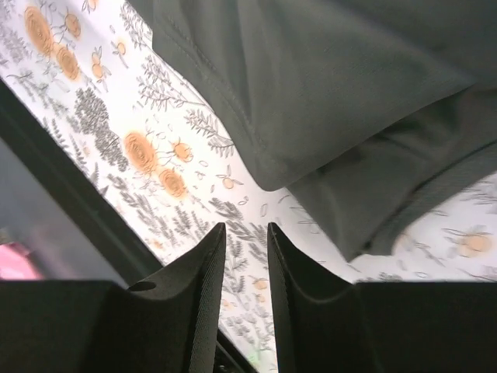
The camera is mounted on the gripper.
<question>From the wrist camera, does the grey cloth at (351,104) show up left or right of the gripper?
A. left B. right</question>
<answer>B</answer>
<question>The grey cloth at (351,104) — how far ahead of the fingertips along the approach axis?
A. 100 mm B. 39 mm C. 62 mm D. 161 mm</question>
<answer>B</answer>
